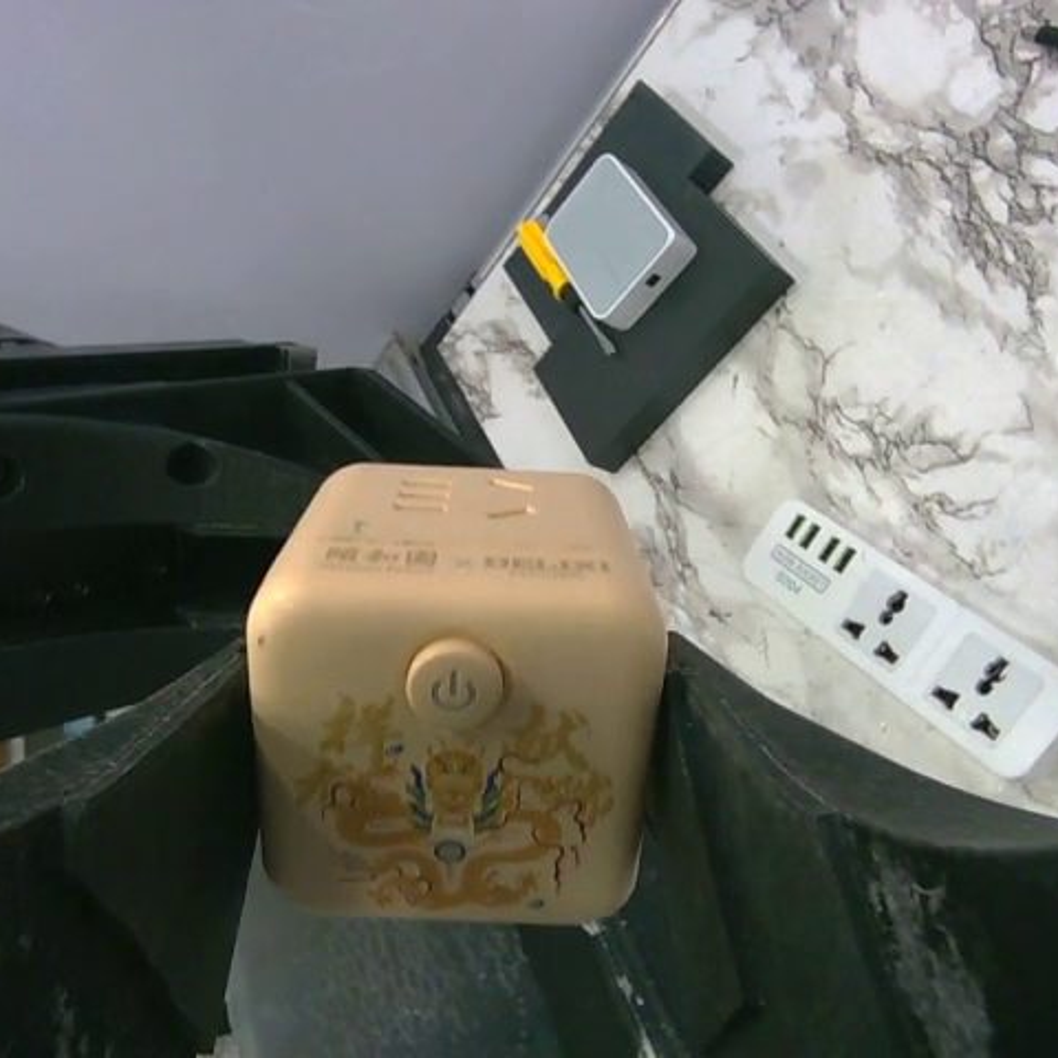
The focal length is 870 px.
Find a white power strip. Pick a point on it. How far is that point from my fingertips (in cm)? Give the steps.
Where the fingertips would meet: pixel (459, 648), depth ≈ 14.9 cm
White power strip: pixel (979, 684), depth ≈ 35.1 cm
Forward = object depth − fingertip depth = 35.1 − 14.9 = 20.2 cm
Right of the fingertips ≈ 20.5 cm
Down from the fingertips ≈ 4.2 cm
Total distance = √(forward² + right² + down²) = √(20.2² + 20.5² + 4.2²) = 29.1 cm
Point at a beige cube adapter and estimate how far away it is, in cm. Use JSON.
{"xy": [459, 638], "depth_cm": 11.1}
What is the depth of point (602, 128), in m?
0.597
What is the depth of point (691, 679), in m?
0.112
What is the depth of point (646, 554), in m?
0.530
